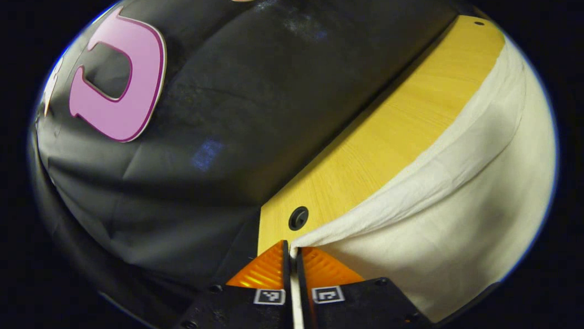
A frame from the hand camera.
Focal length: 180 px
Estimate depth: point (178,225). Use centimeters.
40.5 centimeters
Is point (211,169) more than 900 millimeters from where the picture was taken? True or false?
false
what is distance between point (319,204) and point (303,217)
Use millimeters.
47 millimeters
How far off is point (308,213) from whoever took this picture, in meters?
0.336 meters
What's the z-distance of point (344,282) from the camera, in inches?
2.8 inches
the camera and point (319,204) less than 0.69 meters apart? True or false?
true
